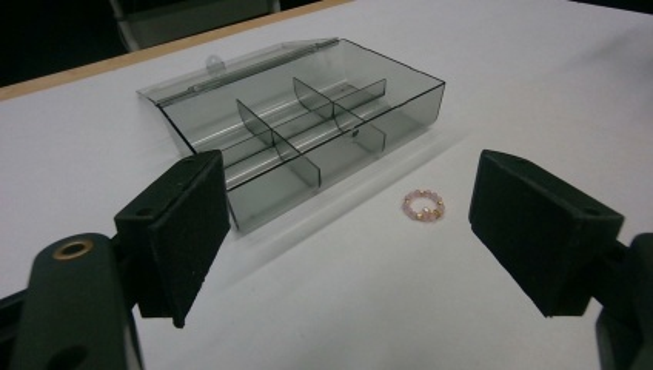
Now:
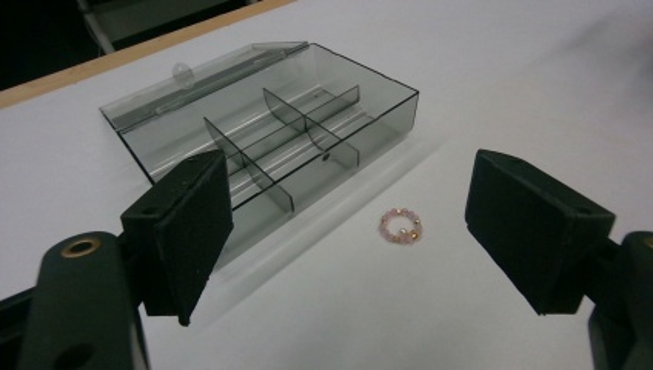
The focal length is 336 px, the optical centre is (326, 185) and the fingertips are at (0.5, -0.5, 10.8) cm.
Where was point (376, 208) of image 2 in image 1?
[400, 189]
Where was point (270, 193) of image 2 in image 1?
[295, 169]
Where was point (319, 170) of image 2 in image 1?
[345, 148]
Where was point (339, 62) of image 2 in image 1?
[367, 56]
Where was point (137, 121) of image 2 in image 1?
[176, 96]
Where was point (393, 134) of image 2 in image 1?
[417, 126]
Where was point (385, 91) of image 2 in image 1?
[412, 83]
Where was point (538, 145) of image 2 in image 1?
[560, 143]
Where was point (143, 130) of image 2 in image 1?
[182, 106]
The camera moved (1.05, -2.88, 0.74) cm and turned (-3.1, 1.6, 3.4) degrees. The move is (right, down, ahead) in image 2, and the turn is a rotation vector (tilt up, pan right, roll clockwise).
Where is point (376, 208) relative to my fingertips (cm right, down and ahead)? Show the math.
In image 1: (400, 189)
Lens distortion: small
With the camera's turn undone = (400, 189) rotated by (3.1, -1.6, -3.4) degrees = (390, 167)
Parallax in y = 167 - 208 = -41 px
Pixels from centre = 167 - 185 = -18 px
Depth = (focal length × move down - pixels from centre × move ahead) / parallax = (336 × (-2.88) - (-18) × 0.74) / (-41) = (-967.68 - (-13.32)) / (-41) = -954.36 / (-41) = 23.3 cm
Right of the camera = (x - centre x) × depth / focal length = (376 - 326) × 23.3 / 336 = 3.5 cm
Down from the camera = (y - centre y) × depth / focal length = (208 - 185) × 23.3 / 336 = 1.6 cm
Offset = (right, down, depth) - fingertips = (3.5, 1.6, 23.3) - (0.5, -0.5, 10.8) = (3.0, 2.1, 12.5) cm
Is that point where the fingertips would close? no
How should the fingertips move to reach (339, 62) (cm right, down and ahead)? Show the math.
In image 1: (367, 56)
Lens distortion: small
With the camera's turn undone = (367, 56) rotated by (3.1, -1.6, -3.4) degrees = (350, 33)
Parallax in y = 33 - 62 = -29 px
Pixels from centre = 33 - 185 = -152 px
Depth = (focal length × move down - pixels from centre × move ahead) / parallax = (336 × (-2.88) - (-152) × 0.74) / (-29) = (-967.68 - (-112.48)) / (-29) = -855.2 / (-29) = 29.5 cm
Right of the camera = (x - centre x) × depth / focal length = (339 - 326) × 29.5 / 336 = 1.1 cm
Down from the camera = (y - centre y) × depth / focal length = (62 - 185) × 29.5 / 336 = -10.8 cm
Offset = (right, down, depth) - fingertips = (1.1, -10.8, 29.5) - (0.5, -0.5, 10.8) = (0.6, -10.3, 18.7) cm
Is that point where the fingertips would close? no
